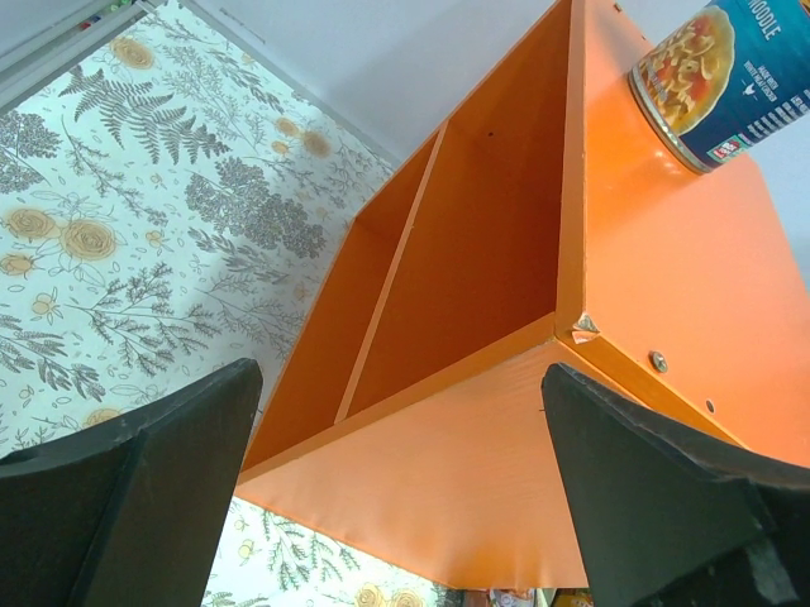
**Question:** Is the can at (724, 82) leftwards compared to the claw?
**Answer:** No

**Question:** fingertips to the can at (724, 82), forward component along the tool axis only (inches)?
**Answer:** 6.9

